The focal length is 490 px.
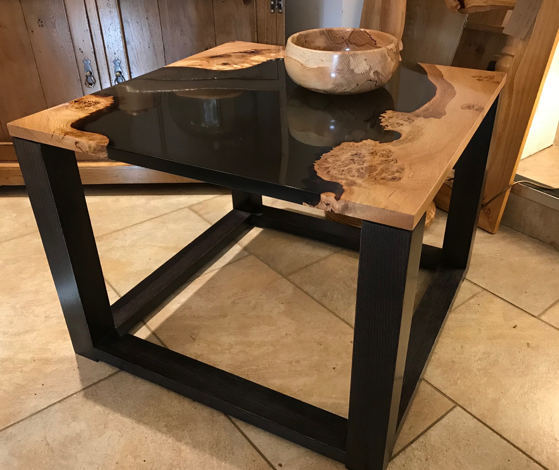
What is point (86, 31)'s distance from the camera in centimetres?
165

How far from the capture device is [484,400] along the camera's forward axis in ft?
3.40

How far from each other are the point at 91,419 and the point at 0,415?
20 cm

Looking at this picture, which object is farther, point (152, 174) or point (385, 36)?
point (152, 174)

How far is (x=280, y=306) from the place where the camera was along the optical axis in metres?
1.31

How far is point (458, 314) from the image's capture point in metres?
1.27

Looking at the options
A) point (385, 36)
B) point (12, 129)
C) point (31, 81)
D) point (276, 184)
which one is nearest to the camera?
point (276, 184)

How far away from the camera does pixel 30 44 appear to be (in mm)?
1656

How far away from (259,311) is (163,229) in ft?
1.86

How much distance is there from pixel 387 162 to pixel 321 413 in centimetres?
51

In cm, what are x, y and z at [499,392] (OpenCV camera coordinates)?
(48, 34, 105)

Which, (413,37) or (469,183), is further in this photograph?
(413,37)

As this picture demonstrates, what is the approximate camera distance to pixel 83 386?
3.58 ft

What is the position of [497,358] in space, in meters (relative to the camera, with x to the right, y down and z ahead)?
(0.51, 0.29, 1.14)

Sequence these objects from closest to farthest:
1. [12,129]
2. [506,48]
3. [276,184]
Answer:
[276,184], [12,129], [506,48]

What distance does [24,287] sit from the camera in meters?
1.40

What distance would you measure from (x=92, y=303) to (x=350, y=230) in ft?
2.64

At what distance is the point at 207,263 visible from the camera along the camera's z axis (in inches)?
58.4

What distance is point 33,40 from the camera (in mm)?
1651

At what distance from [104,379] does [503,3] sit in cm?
135

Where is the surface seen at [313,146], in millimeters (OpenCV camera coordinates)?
(57, -146, 799)

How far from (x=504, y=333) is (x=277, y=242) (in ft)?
2.33

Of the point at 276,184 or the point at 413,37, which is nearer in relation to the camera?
the point at 276,184
